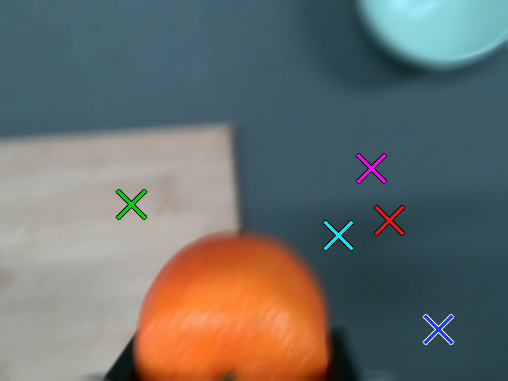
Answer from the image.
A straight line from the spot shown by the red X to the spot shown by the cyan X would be 2 inches long.
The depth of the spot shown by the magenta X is 15 inches.
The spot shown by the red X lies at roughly 15 inches from the camera.
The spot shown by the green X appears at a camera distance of 14 inches.
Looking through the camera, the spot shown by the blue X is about 16 inches away.
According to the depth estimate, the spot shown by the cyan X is 15 inches from the camera.
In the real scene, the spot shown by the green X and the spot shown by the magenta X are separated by 8 inches, point to point.
